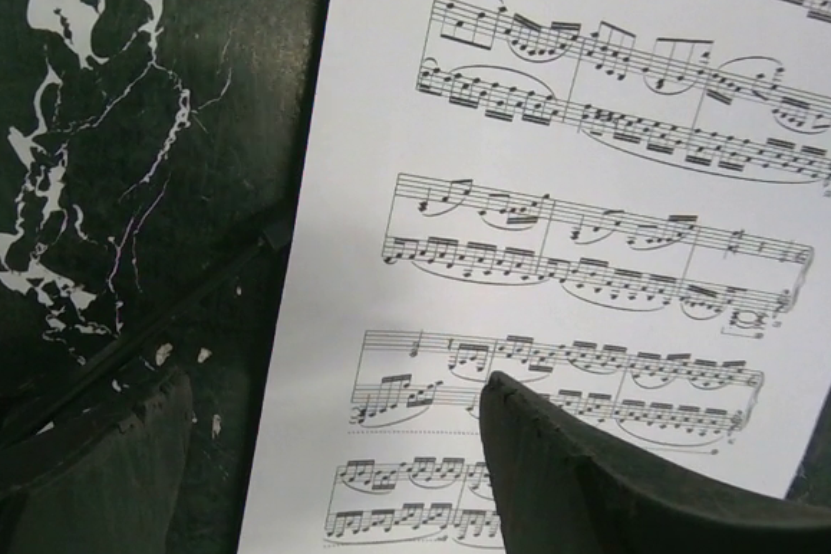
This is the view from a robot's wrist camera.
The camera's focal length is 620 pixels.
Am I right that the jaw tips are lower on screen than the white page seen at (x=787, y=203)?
yes
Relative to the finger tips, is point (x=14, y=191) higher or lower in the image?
higher
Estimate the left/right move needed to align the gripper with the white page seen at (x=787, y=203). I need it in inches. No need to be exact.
6 inches to the right
